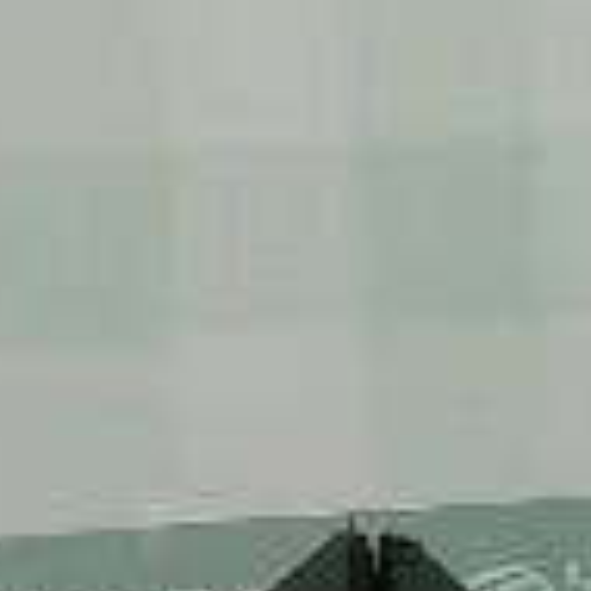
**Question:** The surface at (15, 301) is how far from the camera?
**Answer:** 31.2 cm

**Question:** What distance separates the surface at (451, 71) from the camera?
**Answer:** 31.4 cm

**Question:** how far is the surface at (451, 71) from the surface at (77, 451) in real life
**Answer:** 11.1 cm

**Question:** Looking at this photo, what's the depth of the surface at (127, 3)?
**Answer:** 31.0 cm

